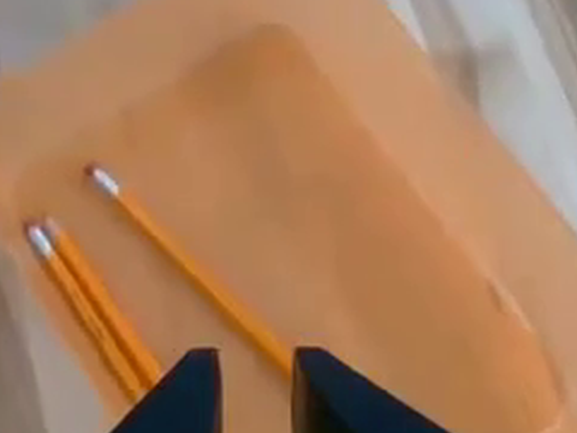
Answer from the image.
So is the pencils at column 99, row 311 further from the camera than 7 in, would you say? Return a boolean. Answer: true
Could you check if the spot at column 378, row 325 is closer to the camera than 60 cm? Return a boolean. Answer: true
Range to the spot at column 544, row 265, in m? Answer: 0.365 m
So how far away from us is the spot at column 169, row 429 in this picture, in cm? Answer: 7.7 cm
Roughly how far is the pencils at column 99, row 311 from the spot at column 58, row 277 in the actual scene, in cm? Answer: 2.4 cm
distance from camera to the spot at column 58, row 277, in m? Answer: 0.339 m
